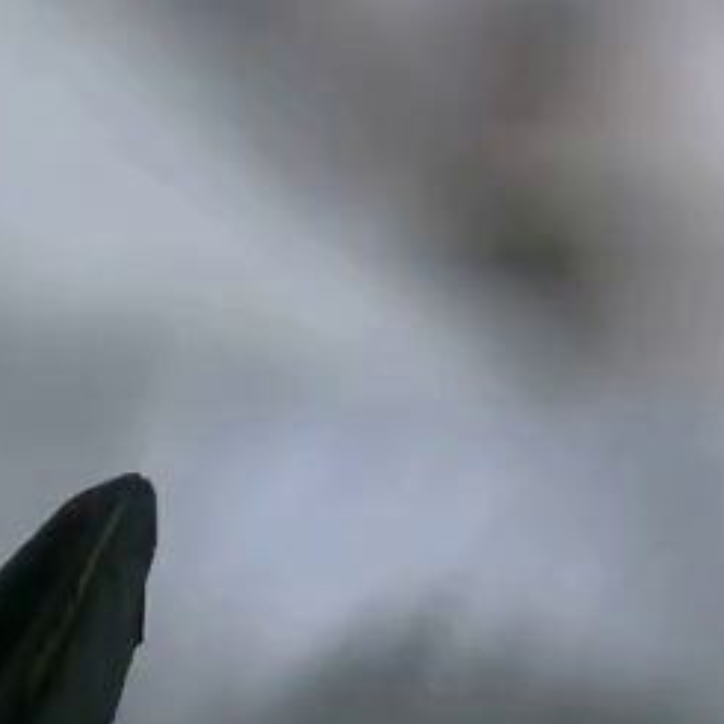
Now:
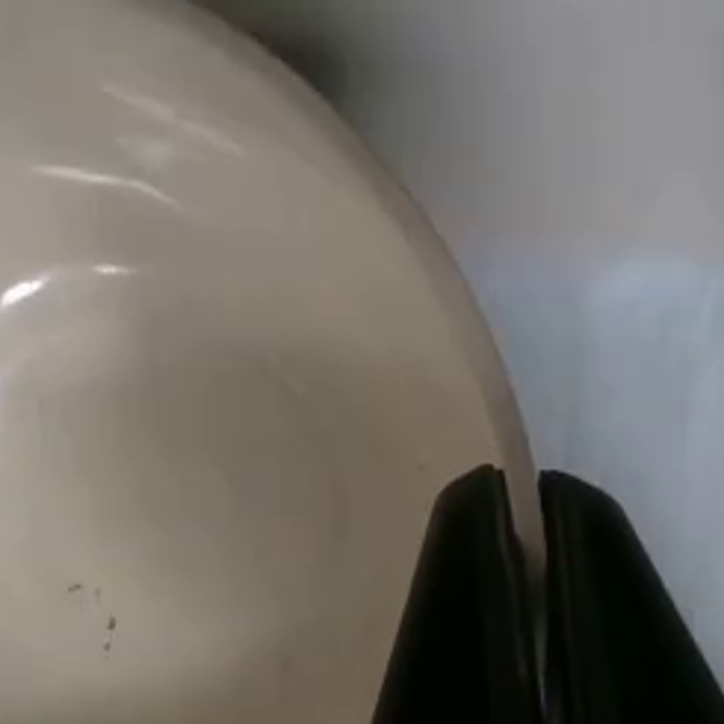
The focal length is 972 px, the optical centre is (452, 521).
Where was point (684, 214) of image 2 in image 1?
out of view
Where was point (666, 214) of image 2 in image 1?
out of view
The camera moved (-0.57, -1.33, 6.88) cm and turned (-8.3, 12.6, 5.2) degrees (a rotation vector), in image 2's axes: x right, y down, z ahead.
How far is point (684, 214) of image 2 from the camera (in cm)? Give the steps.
Match in image 1: out of view, so can't triangulate
Estimated depth ≈ 48.6 cm
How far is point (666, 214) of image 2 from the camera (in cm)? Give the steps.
Match in image 1: out of view, so can't triangulate
Estimated depth ≈ 48.8 cm
